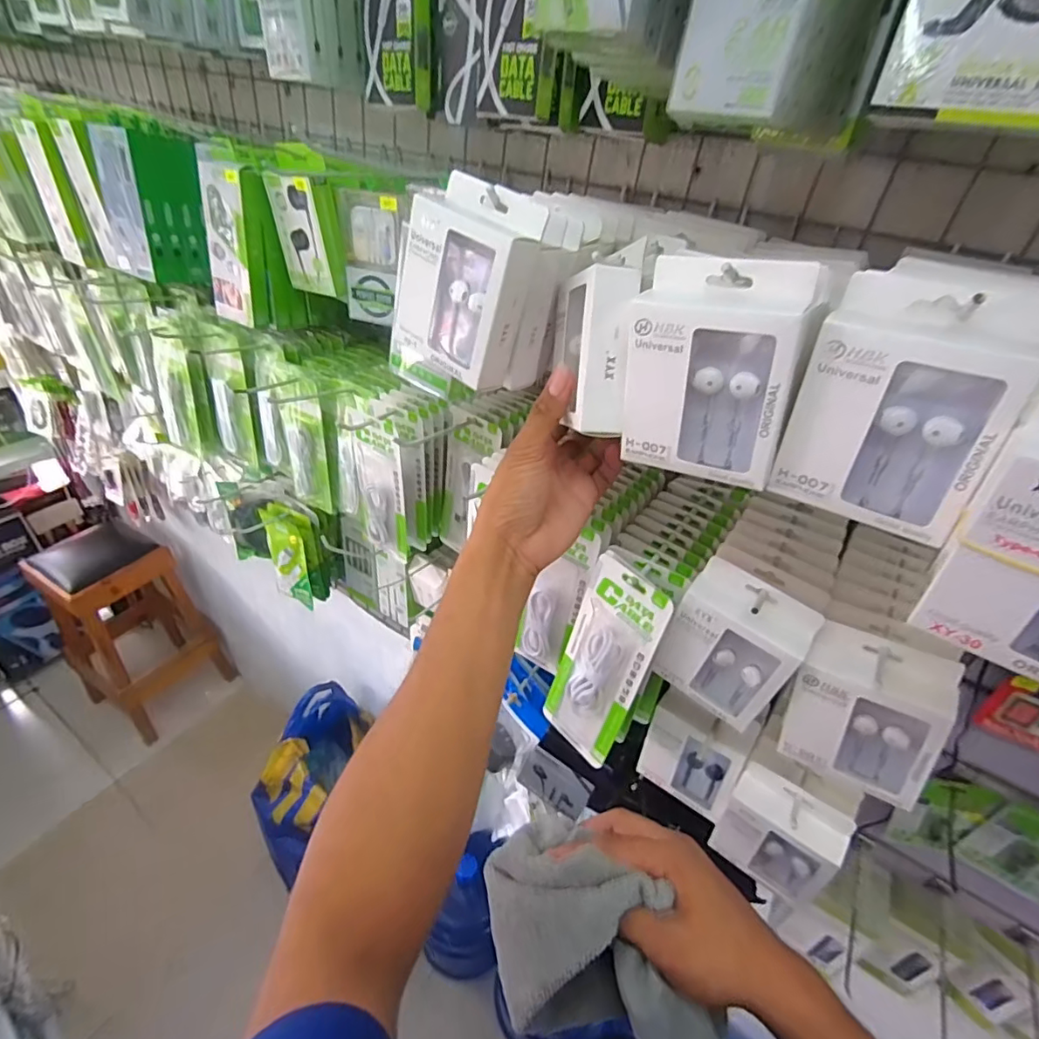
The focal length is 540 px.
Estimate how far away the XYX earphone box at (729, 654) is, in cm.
43.1
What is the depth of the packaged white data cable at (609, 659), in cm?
48.3
